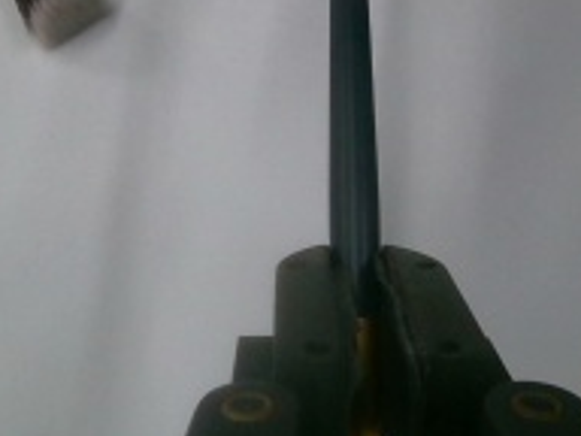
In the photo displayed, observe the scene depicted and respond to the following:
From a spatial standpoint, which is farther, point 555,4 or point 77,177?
point 555,4

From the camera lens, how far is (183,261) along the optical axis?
190mm

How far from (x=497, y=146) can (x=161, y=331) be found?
0.12m

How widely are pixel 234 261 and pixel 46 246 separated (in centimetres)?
5.4

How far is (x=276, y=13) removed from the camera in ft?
0.71

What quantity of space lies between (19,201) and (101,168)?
25 mm

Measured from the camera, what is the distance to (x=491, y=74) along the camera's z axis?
0.711 ft

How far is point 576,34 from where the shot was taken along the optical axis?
8.81 inches

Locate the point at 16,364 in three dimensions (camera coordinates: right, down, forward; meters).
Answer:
(-0.075, 0.041, 0.178)

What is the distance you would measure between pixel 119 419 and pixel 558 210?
14.5 cm

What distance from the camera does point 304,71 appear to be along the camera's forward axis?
21.2 cm

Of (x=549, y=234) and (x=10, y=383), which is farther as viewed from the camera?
(x=549, y=234)

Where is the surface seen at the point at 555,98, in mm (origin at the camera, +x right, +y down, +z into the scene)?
(86, -39, 216)

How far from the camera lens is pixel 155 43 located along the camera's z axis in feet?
0.69

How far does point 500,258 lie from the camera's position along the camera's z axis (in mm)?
197

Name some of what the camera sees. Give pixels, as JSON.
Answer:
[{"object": "stick", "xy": [352, 107]}]

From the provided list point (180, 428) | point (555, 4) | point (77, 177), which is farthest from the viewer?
point (555, 4)

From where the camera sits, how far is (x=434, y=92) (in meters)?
0.21
